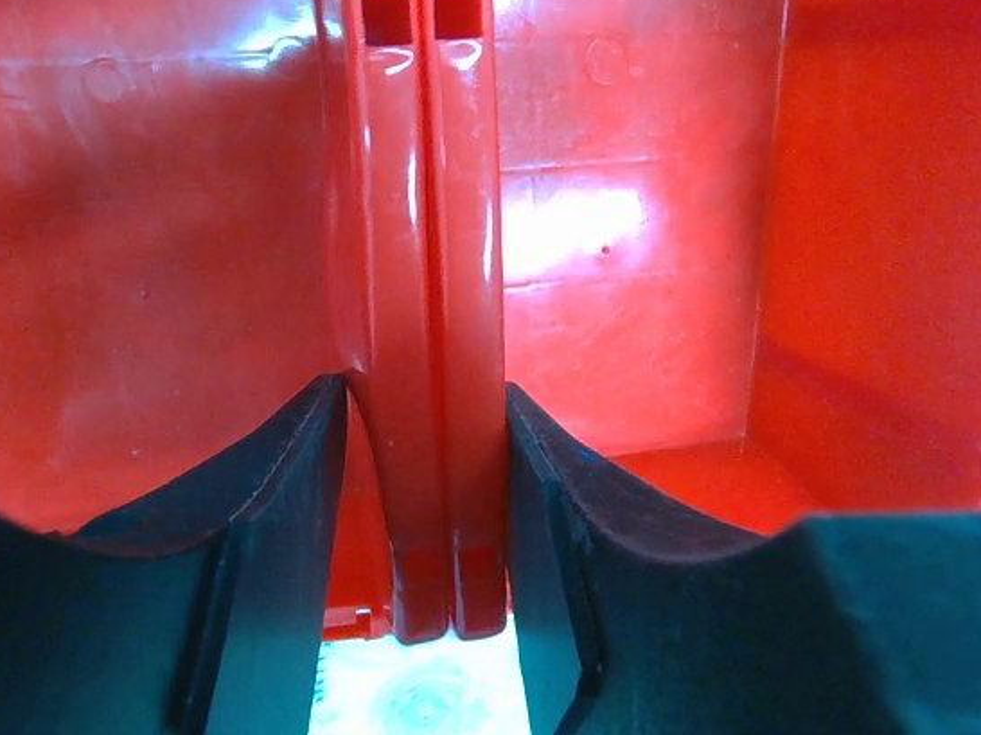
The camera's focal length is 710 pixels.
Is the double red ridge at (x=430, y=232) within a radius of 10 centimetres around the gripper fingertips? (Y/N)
Y
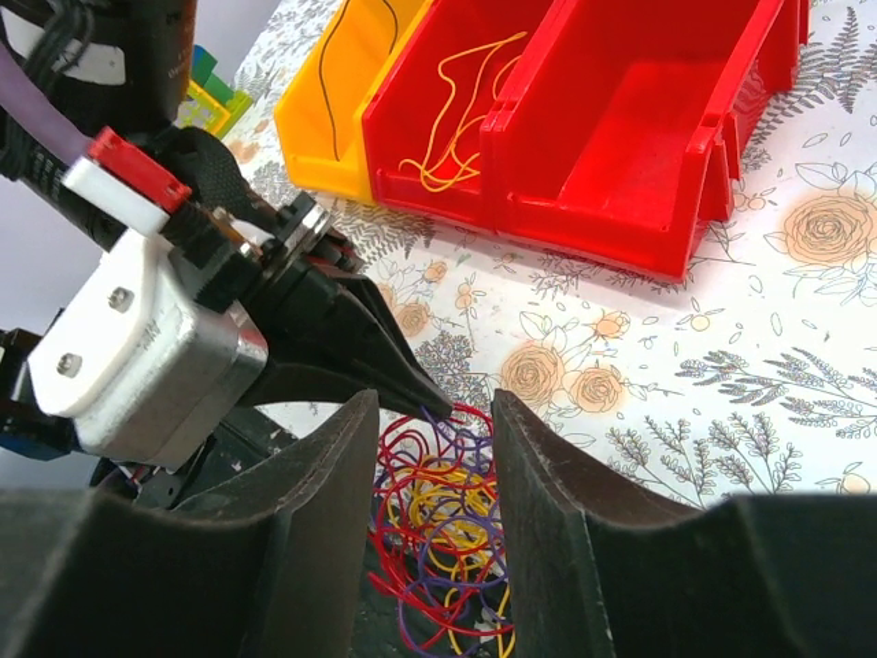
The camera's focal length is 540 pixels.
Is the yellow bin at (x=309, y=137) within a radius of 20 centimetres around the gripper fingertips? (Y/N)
N
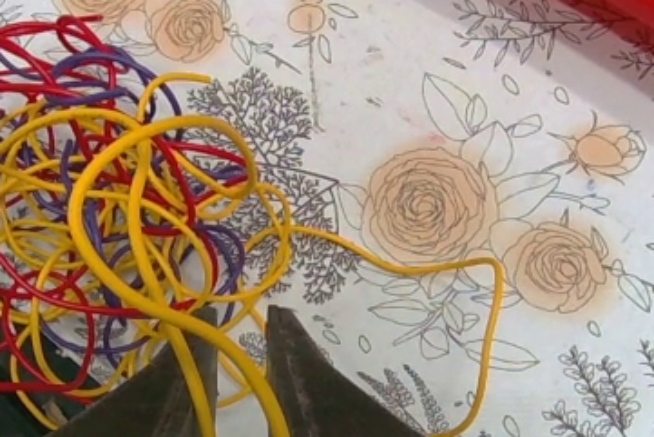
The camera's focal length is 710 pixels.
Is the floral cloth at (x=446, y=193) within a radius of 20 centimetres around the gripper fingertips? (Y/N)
Y
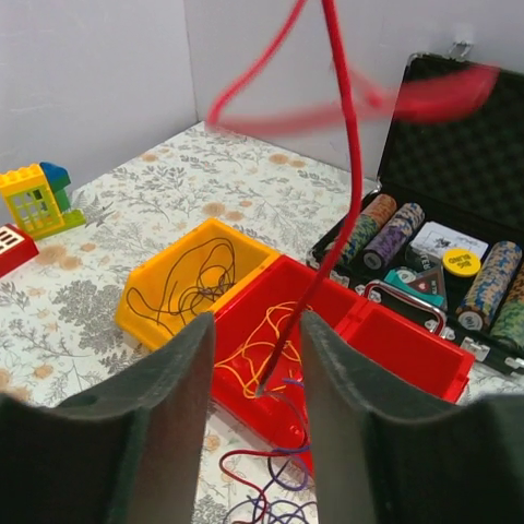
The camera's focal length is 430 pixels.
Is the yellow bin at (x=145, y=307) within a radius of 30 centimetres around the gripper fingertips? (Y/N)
N
